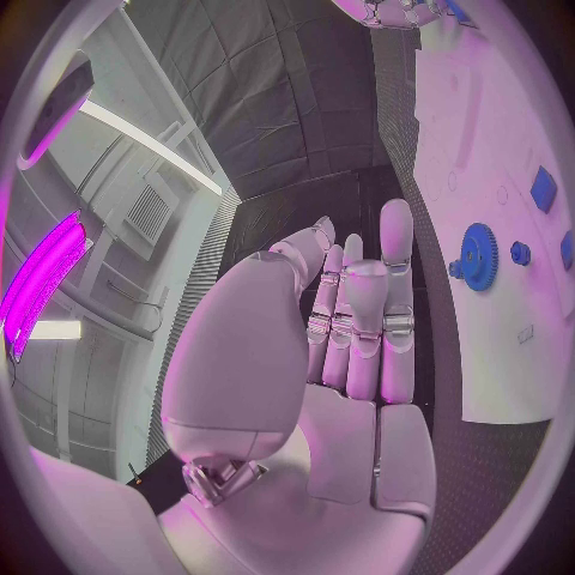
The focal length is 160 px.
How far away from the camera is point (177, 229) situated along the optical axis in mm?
1646

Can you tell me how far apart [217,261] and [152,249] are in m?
1.030

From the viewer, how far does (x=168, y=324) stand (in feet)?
3.817

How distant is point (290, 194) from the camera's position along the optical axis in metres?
1.142

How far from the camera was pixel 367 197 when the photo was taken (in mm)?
855

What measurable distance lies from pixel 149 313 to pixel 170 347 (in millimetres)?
629

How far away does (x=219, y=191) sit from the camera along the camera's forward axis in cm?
163.3

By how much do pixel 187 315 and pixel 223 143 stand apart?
1.103 m

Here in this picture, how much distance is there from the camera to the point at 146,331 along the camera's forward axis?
1183 millimetres

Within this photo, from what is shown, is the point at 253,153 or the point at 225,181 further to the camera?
the point at 225,181

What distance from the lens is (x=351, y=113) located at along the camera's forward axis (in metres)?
0.729

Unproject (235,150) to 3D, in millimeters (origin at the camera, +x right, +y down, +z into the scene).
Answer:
(-425, -868, 1047)

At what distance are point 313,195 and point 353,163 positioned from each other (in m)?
0.363

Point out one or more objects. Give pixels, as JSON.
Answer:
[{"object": "gear", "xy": [479, 254]}]

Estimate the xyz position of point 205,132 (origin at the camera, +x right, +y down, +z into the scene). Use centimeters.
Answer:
(-66.0, -98.2, 93.8)

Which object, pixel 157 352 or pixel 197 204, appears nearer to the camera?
pixel 157 352

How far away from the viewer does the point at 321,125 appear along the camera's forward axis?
2.730 ft

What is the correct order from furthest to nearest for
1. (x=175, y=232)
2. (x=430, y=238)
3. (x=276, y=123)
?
(x=175, y=232) → (x=276, y=123) → (x=430, y=238)
